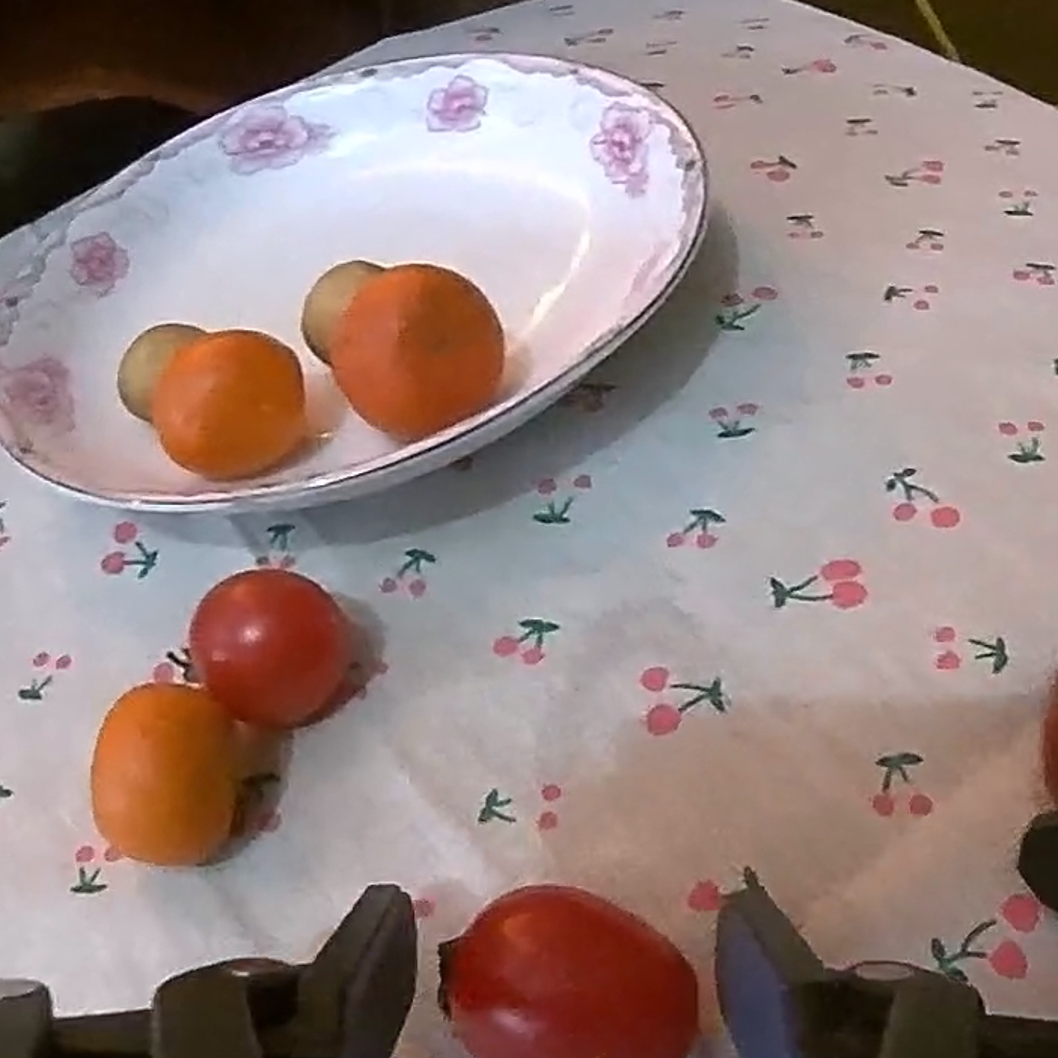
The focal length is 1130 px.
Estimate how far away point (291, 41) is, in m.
0.45
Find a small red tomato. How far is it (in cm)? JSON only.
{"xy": [570, 992], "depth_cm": 14.0}
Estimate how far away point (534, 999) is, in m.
0.14
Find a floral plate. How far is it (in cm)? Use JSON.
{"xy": [559, 137], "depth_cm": 28.4}
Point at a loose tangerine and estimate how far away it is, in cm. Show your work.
Location: (168, 773)
Edges: (149, 865), (194, 685)
Size in the image = √((194 - 149)² + (865 - 685)²) = 186 px
True size ≈ 3.1 cm
Distance = focal length × true size / size in the image = 1130 × 3.1 / 186 = 18.8 cm
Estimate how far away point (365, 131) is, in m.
0.30
